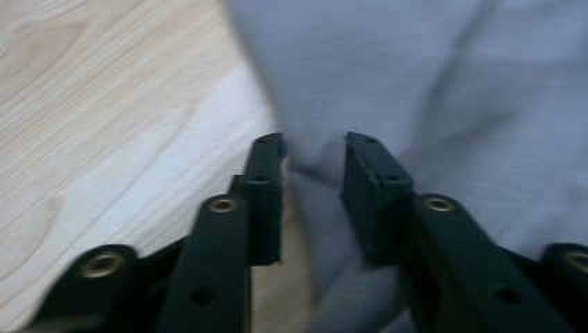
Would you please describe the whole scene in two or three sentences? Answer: A bluish-grey cloth with soft creases lies on a light wooden surface, covering the right side of the view. Two black gripper fingers with visible screws reach in from the bottom, on either side of the cloth's edge. The image is slightly blurry.
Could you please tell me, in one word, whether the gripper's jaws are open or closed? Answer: Open
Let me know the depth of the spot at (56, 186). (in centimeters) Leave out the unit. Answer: 11.6
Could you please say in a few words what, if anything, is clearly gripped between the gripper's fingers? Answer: Nothing is clearly gripped.
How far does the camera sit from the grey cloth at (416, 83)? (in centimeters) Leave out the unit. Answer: 10.7
